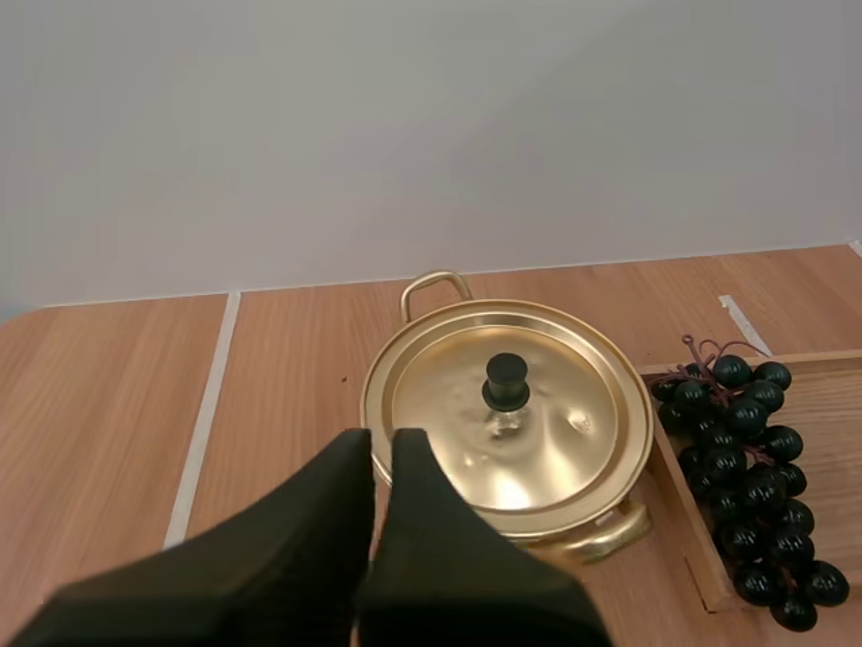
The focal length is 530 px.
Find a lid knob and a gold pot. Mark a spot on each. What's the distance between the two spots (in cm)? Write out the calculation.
Lid knob: at (504, 390), depth ≈ 29.4 cm
Gold pot: at (543, 450), depth ≈ 28.6 cm
Gap in the image plane ≈ 3.8 cm
Depth gap = 29.4 − 28.6 = 0.8 cm
Total distance = √(gap in the image plane² + depth gap²) = √(3.8² + 0.8²) = 3.9 cm
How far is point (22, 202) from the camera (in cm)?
41.2
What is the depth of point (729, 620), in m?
0.290
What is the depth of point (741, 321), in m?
0.453
